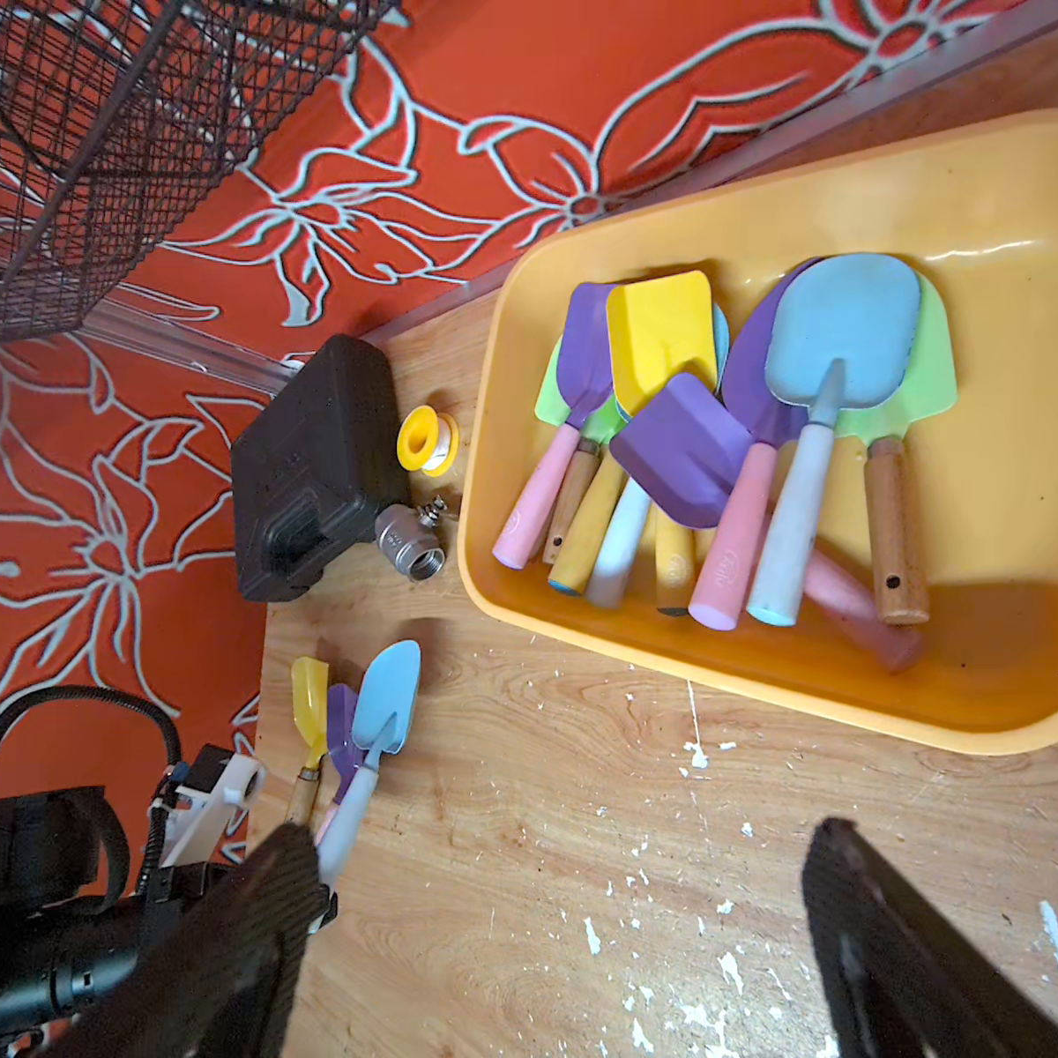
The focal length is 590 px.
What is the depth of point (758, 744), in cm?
34.7
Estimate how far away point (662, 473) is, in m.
0.375
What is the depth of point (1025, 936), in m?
0.264
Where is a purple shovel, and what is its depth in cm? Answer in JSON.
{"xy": [583, 358], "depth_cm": 43.2}
